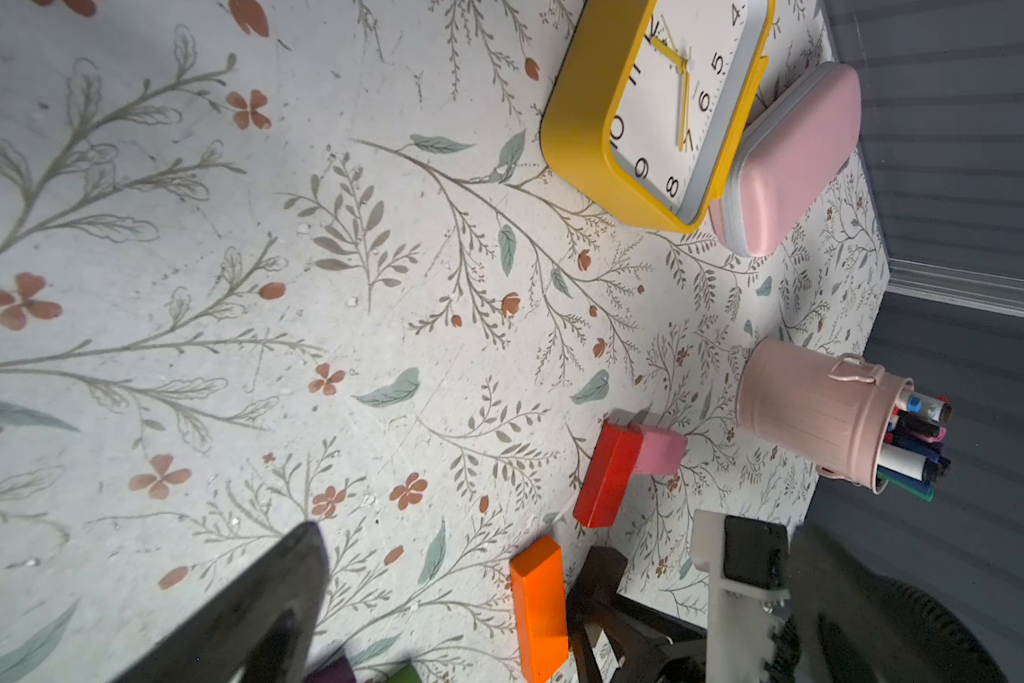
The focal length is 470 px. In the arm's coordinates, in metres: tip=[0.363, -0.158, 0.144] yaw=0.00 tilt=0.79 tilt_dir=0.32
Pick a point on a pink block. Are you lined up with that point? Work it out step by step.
Pink block: pixel (665, 444)
Where the gripper would land, going straight down: (340, 363)
Error right in the image ≈ 0.201 m
Error up in the image ≈ -0.110 m
Image right, in the arm's axes = (cos(yaw), sin(yaw)) = (cos(0.00), sin(0.00)) = (1.000, 0.000)
Image up, in the arm's axes = (-sin(yaw), cos(yaw)) = (0.000, 1.000)
Move = error right * image right + error up * image up = 0.201 * (1.000, 0.000) + (-0.110) * (0.000, 1.000) = (0.201, -0.110) m
New position = tip + move = (0.363, -0.158) + (0.201, -0.110) = (0.564, -0.268) m
Distance to move = sqrt(0.201^2 + (-0.110)^2) = 0.229 m
Lined up (within 0.02 m)? 0.229 >= 0.02, so no
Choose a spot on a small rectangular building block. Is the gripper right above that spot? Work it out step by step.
Small rectangular building block: pixel (613, 461)
Where the gripper would land, going straight down: (340, 363)
Error right in the image ≈ 0.148 m
Error up in the image ≈ -0.101 m
Image right, in the arm's axes = (cos(yaw), sin(yaw)) = (cos(0.00), sin(0.00)) = (1.000, 0.000)
Image up, in the arm's axes = (-sin(yaw), cos(yaw)) = (0.000, 1.000)
Move = error right * image right + error up * image up = 0.148 * (1.000, 0.000) + (-0.101) * (0.000, 1.000) = (0.148, -0.101) m
New position = tip + move = (0.363, -0.158) + (0.148, -0.101) = (0.511, -0.259) m
Distance to move = sqrt(0.148^2 + (-0.101)^2) = 0.179 m
Lined up (within 0.02 m)? 0.179 >= 0.02, so no
